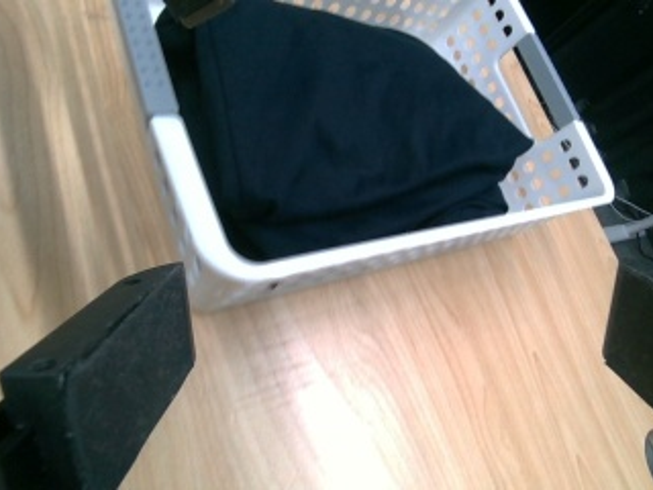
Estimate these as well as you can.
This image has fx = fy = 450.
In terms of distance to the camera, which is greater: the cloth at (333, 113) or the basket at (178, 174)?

cloth

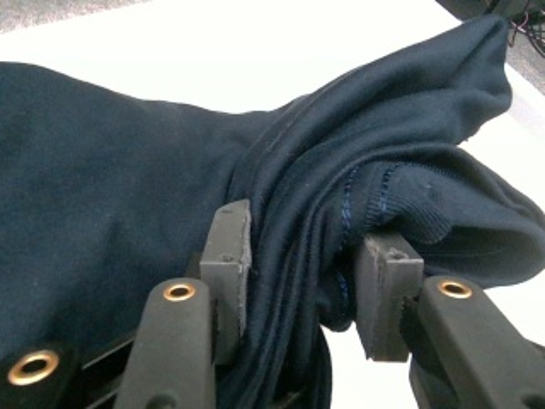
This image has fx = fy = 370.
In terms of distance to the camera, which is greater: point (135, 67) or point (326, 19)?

point (326, 19)

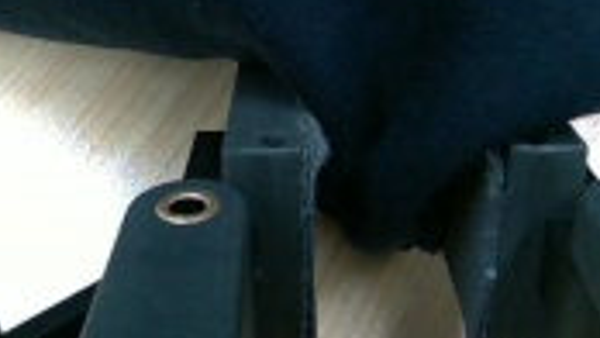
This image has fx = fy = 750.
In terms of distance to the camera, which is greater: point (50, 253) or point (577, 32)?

point (50, 253)

